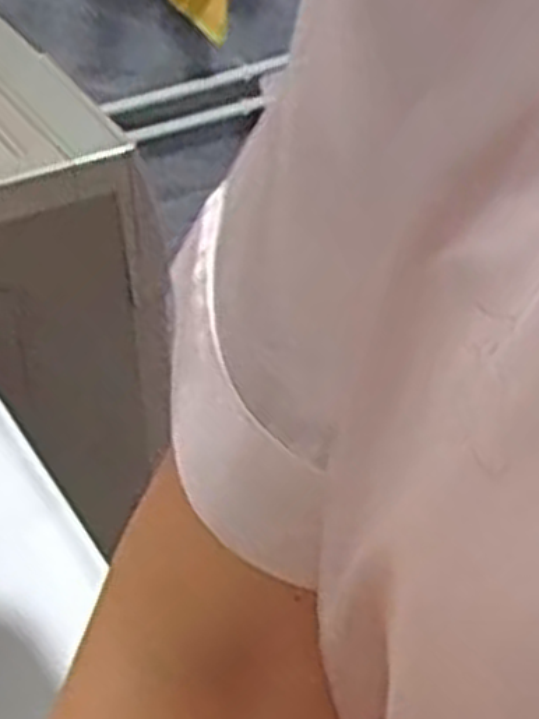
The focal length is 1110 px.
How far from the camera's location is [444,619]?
0.214 m

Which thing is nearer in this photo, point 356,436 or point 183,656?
point 356,436

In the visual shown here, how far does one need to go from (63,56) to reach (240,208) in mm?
1734

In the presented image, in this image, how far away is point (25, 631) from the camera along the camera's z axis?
675mm

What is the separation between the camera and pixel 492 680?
0.211 meters

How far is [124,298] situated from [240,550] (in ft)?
2.155

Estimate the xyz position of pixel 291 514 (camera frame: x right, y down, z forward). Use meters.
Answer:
(0.005, 0.038, 0.267)

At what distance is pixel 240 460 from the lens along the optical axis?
0.272 meters

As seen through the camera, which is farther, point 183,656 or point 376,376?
point 183,656

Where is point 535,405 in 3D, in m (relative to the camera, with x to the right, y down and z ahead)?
(0.046, 0.008, 0.195)

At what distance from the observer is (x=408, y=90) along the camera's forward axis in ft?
0.737

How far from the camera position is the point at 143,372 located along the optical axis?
969 mm

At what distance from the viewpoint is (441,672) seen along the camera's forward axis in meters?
0.218

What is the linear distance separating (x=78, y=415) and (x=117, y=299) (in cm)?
11.1

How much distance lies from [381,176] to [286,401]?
56 mm

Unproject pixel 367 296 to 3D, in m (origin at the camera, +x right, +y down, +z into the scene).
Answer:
(0.021, -0.013, 0.241)

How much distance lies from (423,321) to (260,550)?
3.09 inches

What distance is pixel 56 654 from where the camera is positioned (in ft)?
2.242

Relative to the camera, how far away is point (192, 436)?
287 mm
